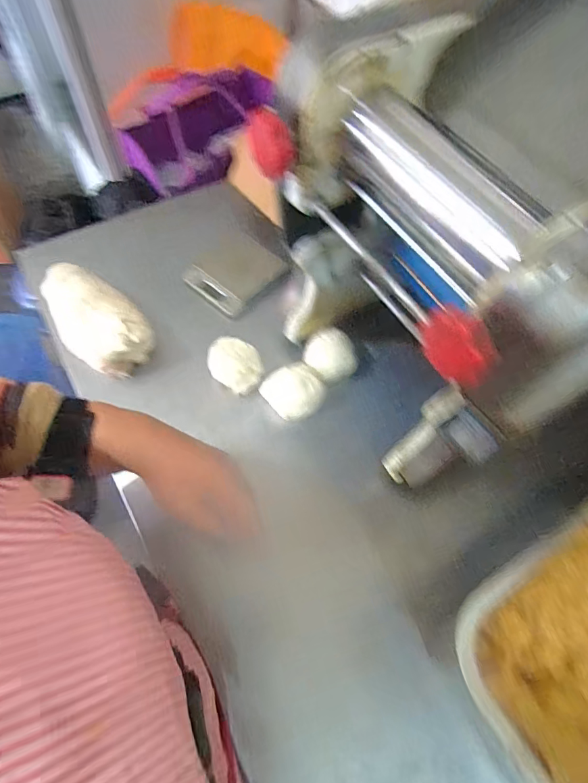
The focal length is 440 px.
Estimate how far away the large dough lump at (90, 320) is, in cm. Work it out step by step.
Opposite edges: (42, 280), (148, 360)
Physical span ≈ 17.8 cm
Apparent span = sqrt((148 - 42)^2 + (360 - 280)^2) = 133 px
Distance = focal length * physical span / apparent span = 440 * 17.8 / 133 = 58.9 cm
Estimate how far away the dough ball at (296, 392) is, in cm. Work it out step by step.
Opposite edges: (275, 370), (313, 414)
Physical span ≈ 7.6 cm
Apparent span = sqrt((313 - 275)^2 + (414 - 370)^2) = 58 px
Distance = focal length * physical span / apparent span = 440 * 7.6 / 58 = 57.7 cm
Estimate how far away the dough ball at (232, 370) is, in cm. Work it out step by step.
Opposite edges: (236, 337), (236, 395)
Physical span ≈ 7.4 cm
Apparent span = 395 - 337 = 58 px
Distance = focal length * physical span / apparent span = 440 * 7.4 / 58 = 56.1 cm
